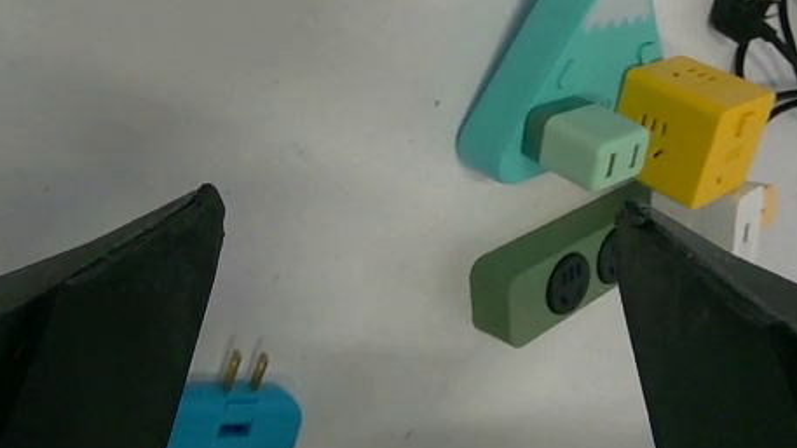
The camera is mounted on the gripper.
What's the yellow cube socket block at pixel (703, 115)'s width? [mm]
77mm
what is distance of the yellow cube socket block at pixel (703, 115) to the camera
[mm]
337mm
